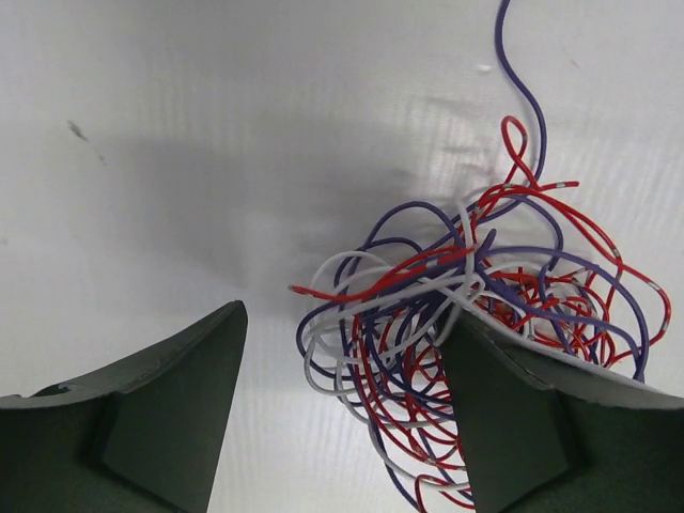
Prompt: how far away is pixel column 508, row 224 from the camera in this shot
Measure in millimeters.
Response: approximately 151 mm

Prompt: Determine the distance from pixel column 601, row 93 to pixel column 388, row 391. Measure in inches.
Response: approximately 5.1 in

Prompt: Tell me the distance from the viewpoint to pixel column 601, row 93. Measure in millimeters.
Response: approximately 135 mm

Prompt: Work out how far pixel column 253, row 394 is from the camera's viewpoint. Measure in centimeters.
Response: approximately 17.9 cm

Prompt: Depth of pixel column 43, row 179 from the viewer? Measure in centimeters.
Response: approximately 14.6 cm

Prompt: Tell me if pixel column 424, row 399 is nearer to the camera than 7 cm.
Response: nope

